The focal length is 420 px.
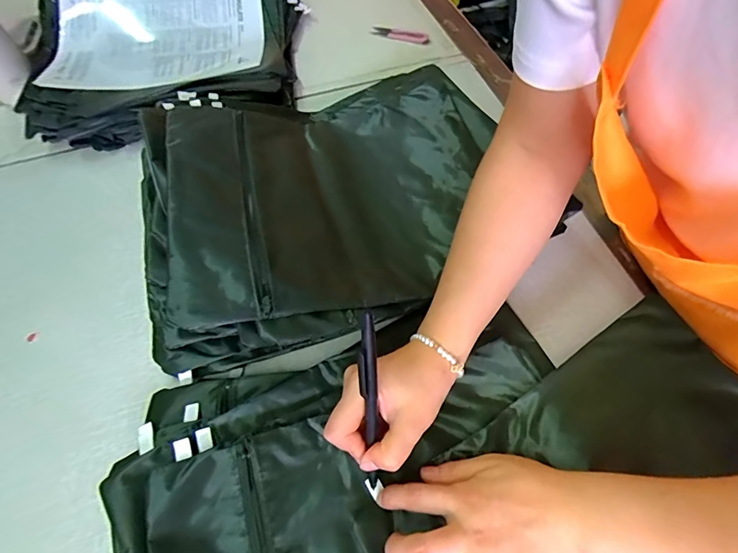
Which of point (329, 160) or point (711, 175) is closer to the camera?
point (711, 175)

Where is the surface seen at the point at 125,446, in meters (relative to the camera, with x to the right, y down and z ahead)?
(-0.203, 0.144, 0.378)

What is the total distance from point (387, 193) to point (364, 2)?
0.573 meters

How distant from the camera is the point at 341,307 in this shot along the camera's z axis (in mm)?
350

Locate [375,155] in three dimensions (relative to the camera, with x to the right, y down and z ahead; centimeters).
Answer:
(1.0, -13.5, 46.5)

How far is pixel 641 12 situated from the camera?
0.182 m

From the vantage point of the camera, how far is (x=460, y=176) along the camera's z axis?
42.9 cm

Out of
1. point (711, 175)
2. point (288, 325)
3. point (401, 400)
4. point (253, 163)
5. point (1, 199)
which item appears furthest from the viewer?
point (1, 199)

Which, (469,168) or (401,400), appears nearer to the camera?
(401,400)

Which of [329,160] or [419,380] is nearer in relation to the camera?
[419,380]

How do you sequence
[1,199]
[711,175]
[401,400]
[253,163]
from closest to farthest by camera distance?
[711,175] < [401,400] < [253,163] < [1,199]

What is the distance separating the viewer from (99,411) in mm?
404

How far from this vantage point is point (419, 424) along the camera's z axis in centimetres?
30.3

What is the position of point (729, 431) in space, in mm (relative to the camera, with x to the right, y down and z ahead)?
(278, 120, 292)

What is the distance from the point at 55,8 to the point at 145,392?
2.068ft

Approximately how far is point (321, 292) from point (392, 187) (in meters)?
0.151

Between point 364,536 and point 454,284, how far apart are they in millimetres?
200

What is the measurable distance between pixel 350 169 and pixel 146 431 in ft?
0.998

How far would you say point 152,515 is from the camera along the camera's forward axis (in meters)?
0.309

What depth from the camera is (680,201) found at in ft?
0.781

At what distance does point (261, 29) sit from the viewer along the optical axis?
0.667 meters

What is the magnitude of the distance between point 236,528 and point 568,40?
1.301 ft

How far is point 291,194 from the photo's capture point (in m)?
0.415
